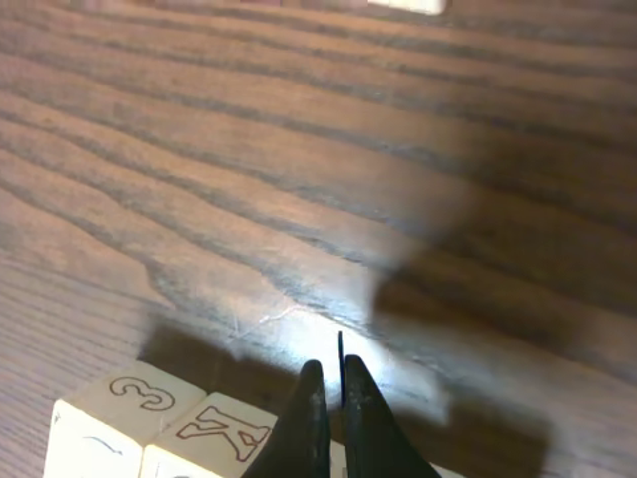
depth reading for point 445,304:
10.9 cm
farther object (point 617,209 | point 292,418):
point 617,209
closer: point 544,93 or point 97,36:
point 544,93
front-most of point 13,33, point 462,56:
point 462,56
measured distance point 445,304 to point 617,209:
4.4 cm
